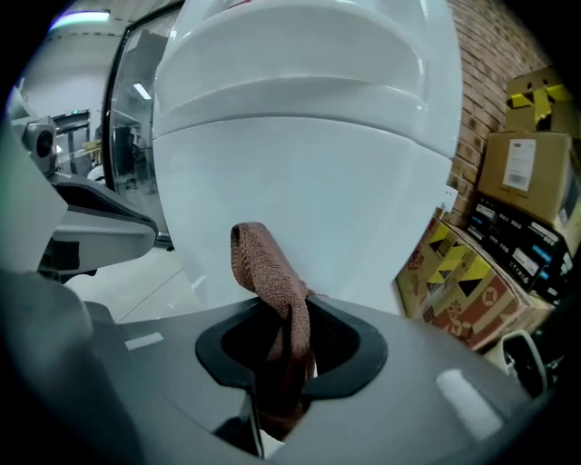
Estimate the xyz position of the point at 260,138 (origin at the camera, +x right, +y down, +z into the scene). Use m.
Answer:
(-0.020, -0.056, 0.074)

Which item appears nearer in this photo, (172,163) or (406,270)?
(172,163)

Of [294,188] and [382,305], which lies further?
[382,305]

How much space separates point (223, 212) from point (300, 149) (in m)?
0.083

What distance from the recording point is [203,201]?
0.114 meters

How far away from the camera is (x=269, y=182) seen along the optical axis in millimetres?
86

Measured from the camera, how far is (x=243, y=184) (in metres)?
0.093

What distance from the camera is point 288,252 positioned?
0.354ft

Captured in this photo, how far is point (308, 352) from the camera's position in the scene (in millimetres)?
63

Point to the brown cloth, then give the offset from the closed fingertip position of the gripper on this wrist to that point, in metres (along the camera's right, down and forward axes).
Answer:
(266, 263), offset (-0.009, -0.032, -0.027)

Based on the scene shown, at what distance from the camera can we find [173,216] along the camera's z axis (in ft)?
0.493

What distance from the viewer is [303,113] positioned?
6.1cm

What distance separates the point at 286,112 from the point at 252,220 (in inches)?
3.00

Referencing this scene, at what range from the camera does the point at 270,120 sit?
0.222ft

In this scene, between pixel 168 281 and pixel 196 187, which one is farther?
pixel 168 281

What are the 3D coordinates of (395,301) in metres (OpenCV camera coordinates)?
(0.372, 0.262, 0.395)

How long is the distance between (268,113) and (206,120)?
2.14 inches

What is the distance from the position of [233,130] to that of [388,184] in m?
0.102
